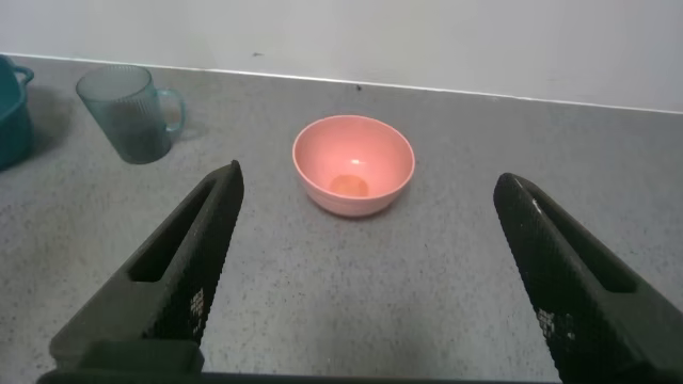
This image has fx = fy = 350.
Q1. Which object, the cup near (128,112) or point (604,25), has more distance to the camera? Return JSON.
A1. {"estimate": "point (604,25)"}

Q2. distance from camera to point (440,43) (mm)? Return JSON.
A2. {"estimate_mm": 607}

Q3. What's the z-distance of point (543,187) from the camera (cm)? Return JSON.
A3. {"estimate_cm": 50.5}

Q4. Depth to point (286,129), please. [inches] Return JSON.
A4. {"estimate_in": 21.9}

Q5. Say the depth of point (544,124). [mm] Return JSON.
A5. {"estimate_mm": 618}

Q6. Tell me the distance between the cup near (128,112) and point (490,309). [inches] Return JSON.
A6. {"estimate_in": 18.9}

